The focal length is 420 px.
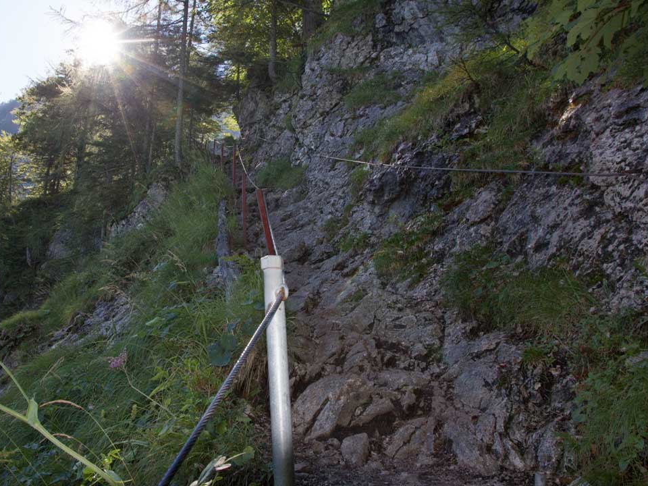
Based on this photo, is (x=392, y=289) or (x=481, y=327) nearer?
(x=481, y=327)

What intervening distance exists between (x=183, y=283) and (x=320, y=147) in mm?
6754

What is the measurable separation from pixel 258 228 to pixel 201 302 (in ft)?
12.6

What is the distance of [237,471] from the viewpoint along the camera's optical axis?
2463 millimetres

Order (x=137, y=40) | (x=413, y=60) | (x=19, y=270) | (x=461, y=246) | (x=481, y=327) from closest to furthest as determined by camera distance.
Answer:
(x=481, y=327) → (x=461, y=246) → (x=413, y=60) → (x=137, y=40) → (x=19, y=270)

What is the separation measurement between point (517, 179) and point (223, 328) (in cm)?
330

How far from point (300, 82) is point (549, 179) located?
453 inches

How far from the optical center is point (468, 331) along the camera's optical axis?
144 inches

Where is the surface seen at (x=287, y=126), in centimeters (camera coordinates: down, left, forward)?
(-365, 114, 1336)

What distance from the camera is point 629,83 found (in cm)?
361

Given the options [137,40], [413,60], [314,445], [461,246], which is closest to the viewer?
[314,445]

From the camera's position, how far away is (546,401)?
8.94 ft

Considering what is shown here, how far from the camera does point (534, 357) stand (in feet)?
9.64

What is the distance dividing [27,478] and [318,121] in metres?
10.4

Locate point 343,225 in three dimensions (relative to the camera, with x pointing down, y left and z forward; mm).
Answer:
(-280, -319, 6935)

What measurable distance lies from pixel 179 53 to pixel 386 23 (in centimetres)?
924

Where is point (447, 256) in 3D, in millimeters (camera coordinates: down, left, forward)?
(145, -1349, 4597)

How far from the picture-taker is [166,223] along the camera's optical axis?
33.7 ft

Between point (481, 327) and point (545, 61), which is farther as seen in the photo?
point (545, 61)

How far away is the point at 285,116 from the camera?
47.2 ft

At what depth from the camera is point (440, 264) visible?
4.61 metres

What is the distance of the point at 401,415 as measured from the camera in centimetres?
306

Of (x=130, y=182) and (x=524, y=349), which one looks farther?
(x=130, y=182)
